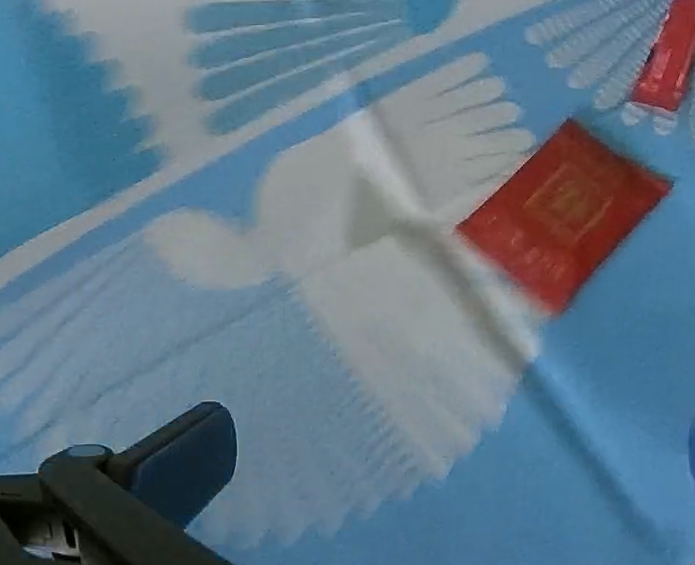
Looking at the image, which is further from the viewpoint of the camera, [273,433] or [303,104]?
[303,104]

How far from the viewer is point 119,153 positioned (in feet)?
0.93

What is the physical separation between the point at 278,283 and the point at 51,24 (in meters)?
0.14

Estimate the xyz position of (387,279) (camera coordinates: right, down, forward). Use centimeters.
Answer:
(1.6, -0.1, 28.0)

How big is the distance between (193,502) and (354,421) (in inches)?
5.64

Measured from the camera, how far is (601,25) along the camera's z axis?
0.31m

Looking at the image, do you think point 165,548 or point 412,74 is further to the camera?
point 412,74

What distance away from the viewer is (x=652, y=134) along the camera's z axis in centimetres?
29.0

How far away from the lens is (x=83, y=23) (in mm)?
249

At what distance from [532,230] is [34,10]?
0.725ft

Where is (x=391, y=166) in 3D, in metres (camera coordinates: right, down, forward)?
(0.018, -0.049, 0.295)

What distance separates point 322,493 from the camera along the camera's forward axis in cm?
25.2

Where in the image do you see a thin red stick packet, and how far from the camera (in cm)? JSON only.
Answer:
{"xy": [677, 41], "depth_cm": 30.6}

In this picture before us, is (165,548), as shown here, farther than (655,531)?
No

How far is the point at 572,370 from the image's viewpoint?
25.4 cm

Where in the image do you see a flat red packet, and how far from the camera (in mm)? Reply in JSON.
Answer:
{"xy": [565, 202], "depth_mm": 283}

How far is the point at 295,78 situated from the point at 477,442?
172 millimetres

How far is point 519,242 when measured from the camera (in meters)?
0.28

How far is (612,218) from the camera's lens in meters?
0.28
